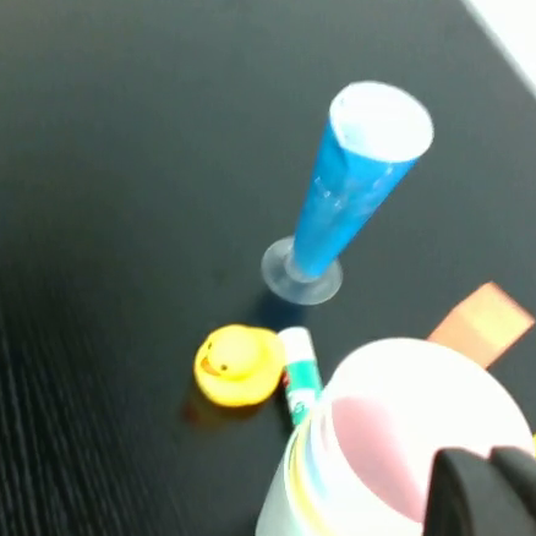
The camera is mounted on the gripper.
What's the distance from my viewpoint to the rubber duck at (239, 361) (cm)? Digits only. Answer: 39.0
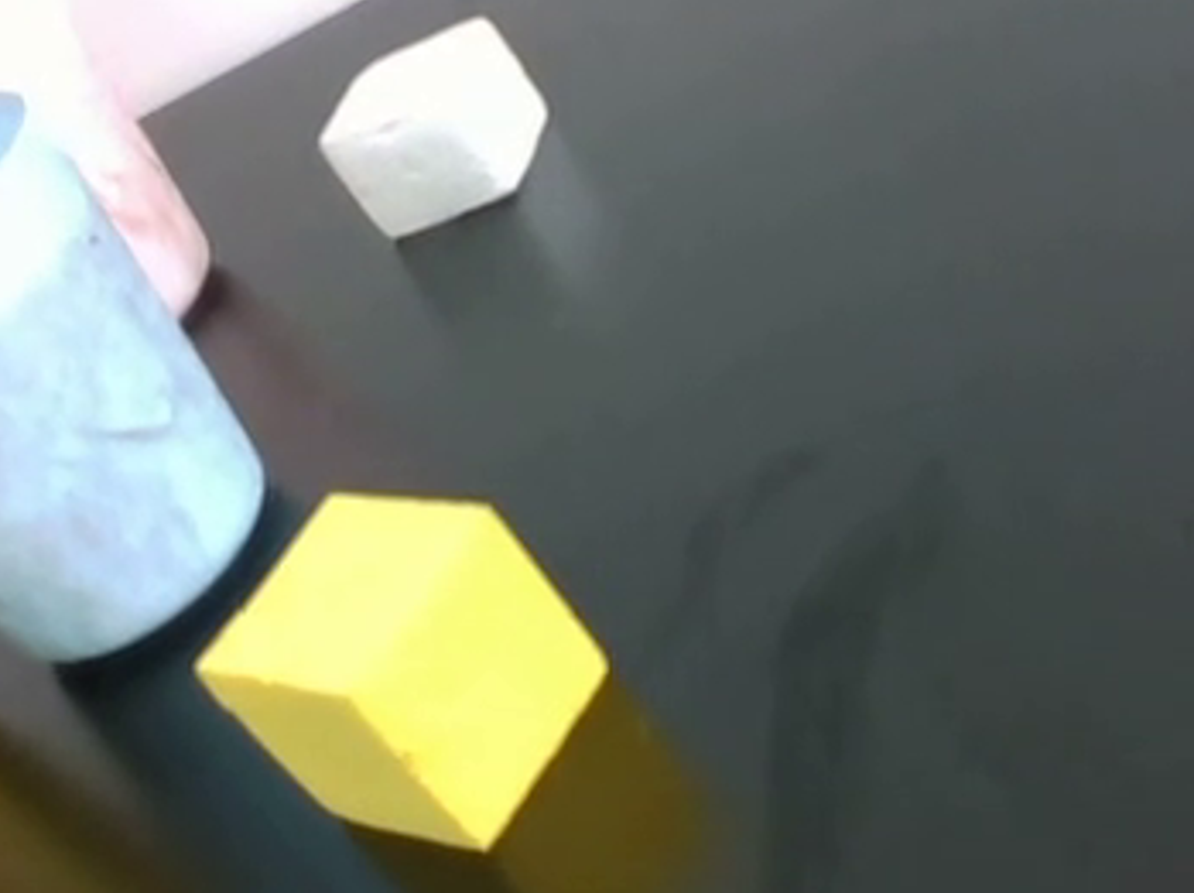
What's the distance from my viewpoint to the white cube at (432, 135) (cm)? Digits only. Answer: 39.4
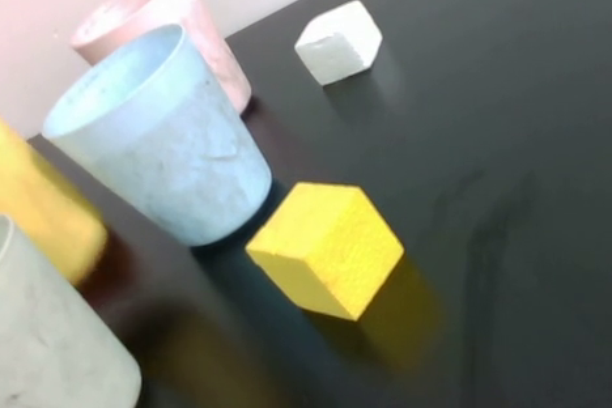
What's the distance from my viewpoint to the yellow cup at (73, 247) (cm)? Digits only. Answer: 35.9
